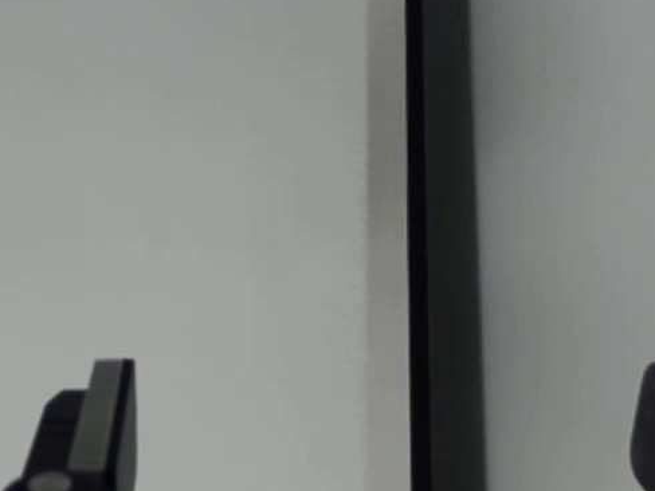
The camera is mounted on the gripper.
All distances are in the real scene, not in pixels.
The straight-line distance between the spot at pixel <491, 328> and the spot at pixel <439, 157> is 5.1 centimetres.
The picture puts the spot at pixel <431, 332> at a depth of 24.1 centimetres.
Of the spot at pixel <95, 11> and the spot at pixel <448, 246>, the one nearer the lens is the spot at pixel <448, 246>.
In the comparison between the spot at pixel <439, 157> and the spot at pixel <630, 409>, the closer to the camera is the spot at pixel <630, 409>.
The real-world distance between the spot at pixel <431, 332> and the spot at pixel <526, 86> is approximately 6.8 centimetres.
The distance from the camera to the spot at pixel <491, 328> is 23.3 centimetres.
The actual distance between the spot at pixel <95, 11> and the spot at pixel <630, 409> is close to 22.6 centimetres.
